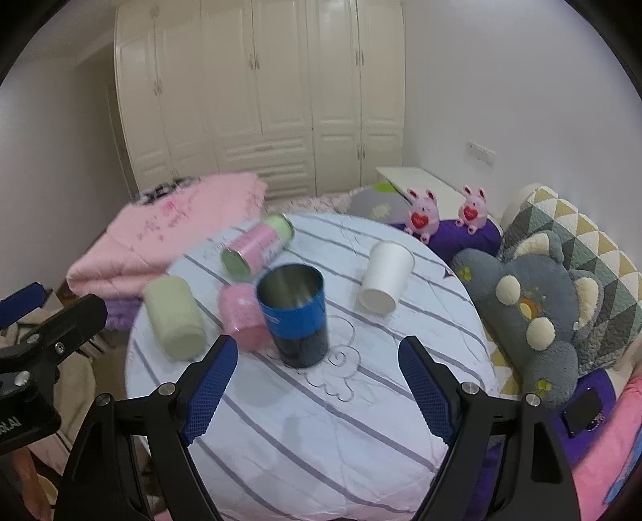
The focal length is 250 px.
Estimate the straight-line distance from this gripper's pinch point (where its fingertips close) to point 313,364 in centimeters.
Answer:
16.0

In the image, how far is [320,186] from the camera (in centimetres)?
203.4

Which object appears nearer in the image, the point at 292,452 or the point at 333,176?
the point at 292,452

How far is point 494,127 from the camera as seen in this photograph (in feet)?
2.78

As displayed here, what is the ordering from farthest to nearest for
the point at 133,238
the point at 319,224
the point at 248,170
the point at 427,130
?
the point at 248,170 > the point at 427,130 > the point at 133,238 > the point at 319,224

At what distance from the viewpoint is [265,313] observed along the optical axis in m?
0.22

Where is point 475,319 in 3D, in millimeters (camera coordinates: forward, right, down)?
(314, 239, 67)

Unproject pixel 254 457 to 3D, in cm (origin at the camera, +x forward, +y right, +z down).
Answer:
(19.1, -6.2, 18.2)

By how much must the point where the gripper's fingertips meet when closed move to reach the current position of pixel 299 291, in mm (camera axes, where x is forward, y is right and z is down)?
(120, -18, -19)

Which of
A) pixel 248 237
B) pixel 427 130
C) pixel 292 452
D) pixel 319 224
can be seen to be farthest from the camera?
pixel 427 130

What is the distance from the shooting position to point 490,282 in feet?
2.13

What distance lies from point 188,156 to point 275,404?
2049mm

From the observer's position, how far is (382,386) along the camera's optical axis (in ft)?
0.82

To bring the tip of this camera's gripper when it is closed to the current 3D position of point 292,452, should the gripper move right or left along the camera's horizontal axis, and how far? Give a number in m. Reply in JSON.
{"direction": "left", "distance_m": 0.025}

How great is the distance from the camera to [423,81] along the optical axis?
4.163 feet

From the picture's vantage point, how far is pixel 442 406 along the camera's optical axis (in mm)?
67

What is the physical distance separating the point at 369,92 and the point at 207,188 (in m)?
1.45

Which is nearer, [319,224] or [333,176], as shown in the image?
[319,224]

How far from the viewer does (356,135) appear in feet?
5.85

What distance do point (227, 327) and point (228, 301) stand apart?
3.3 centimetres

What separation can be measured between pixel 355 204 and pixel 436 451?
4.240 ft

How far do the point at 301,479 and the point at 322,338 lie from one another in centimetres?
15.2

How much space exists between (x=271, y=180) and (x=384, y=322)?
1.88m

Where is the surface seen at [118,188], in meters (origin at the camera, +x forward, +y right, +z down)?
(2.502, -2.803, -1.210)

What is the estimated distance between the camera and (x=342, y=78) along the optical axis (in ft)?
4.78

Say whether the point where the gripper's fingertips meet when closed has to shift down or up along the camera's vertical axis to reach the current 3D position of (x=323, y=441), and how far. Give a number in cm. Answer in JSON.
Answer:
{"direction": "down", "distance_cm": 13.0}
